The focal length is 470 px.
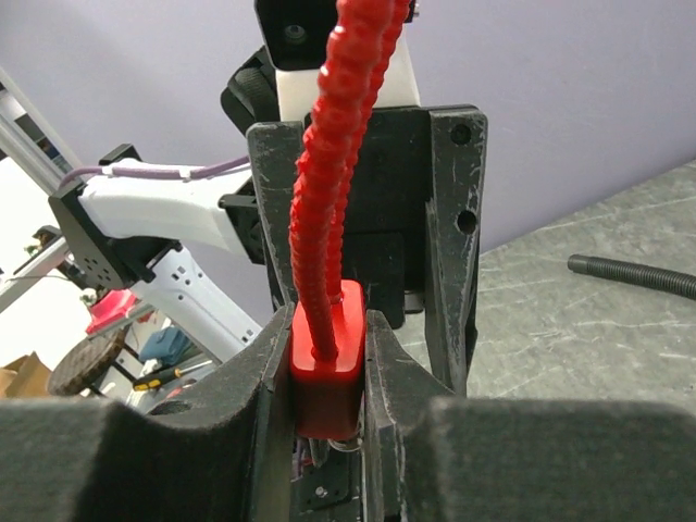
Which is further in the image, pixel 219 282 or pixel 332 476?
pixel 219 282

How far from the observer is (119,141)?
733 millimetres

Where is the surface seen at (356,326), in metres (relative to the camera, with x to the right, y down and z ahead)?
(0.002, 0.016, 0.118)

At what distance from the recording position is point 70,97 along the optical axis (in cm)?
69.9

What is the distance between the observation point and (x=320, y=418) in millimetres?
112

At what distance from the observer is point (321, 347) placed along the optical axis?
0.105 metres

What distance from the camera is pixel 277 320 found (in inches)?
5.08

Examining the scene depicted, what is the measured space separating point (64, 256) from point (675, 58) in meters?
1.091

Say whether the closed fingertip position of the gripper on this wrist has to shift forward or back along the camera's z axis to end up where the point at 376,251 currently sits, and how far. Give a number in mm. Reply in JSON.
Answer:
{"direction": "forward", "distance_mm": 57}

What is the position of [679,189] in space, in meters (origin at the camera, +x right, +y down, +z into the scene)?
(0.483, -0.104, 0.677)

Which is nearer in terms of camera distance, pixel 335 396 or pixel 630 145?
pixel 335 396

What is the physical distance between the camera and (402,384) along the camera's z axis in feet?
0.279

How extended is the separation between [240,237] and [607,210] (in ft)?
2.004

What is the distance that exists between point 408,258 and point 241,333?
371mm

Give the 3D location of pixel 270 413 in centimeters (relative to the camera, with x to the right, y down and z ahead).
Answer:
(-1.2, 2.3, 7.0)

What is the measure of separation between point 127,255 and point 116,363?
5.157 feet

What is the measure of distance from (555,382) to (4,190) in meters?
3.117

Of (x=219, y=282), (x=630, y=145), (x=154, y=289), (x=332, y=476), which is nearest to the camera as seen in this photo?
(x=154, y=289)

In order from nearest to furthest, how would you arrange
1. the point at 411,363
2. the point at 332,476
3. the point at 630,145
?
1. the point at 411,363
2. the point at 332,476
3. the point at 630,145

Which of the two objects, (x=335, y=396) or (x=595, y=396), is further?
(x=595, y=396)

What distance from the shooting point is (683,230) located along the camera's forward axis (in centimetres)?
61.7

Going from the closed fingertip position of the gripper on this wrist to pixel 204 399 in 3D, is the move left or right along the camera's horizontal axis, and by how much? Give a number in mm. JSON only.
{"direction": "left", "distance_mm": 19}

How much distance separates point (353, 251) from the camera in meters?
0.206

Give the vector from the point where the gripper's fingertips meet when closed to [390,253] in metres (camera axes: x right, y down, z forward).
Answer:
(0.023, -0.021, 0.057)

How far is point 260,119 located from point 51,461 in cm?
25.4

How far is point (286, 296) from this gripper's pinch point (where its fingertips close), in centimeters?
3.4

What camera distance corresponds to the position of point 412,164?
0.192 m
